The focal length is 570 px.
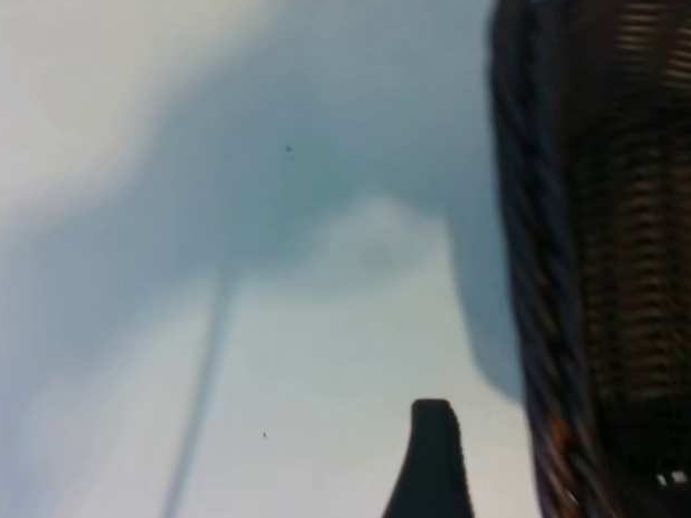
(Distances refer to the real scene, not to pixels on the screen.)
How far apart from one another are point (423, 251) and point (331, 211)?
3.6 centimetres

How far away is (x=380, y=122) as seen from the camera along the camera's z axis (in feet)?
0.66

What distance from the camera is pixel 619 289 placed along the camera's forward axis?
21.2 centimetres

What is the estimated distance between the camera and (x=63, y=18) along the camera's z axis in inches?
8.27

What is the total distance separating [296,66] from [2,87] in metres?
0.11

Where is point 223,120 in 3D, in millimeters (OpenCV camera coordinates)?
(-44, -51, 208)

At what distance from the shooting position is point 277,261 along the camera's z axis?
0.21 metres

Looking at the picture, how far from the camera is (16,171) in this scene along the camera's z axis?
219 millimetres

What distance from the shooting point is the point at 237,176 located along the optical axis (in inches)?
8.22

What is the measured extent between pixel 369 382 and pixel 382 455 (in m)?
0.03

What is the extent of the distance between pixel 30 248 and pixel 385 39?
0.15 m

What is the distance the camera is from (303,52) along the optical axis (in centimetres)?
20.4

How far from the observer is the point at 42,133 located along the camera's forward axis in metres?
0.22

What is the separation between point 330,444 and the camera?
214 millimetres

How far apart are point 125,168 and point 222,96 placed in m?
0.04

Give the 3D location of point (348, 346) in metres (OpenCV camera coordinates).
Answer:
(0.001, 0.032, 0.206)

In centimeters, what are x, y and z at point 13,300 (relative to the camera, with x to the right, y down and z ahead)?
(-12.6, 1.6, 22.2)
